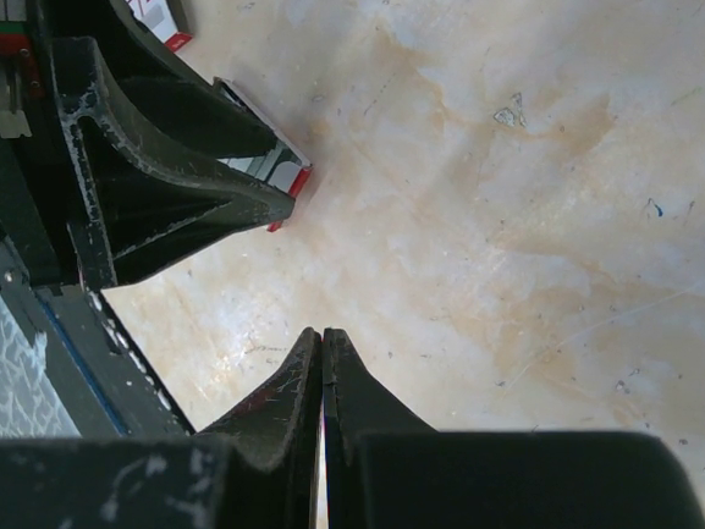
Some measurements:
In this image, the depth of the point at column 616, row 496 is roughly 3.2 cm.
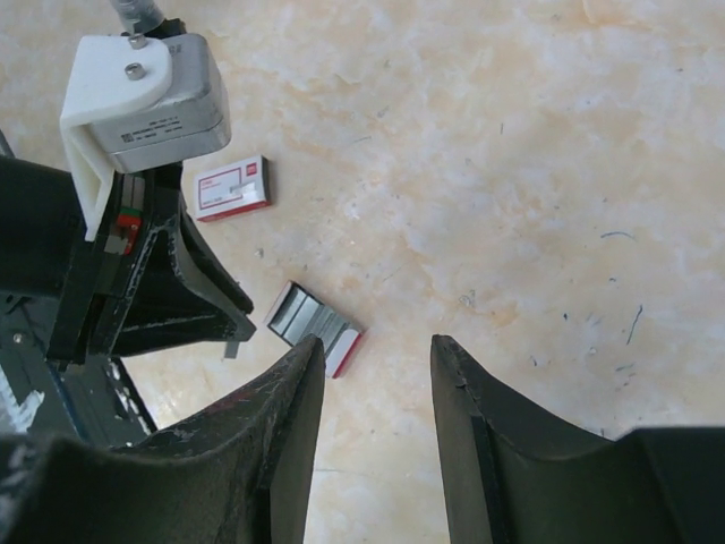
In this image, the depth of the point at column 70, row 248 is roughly 20.1 cm.
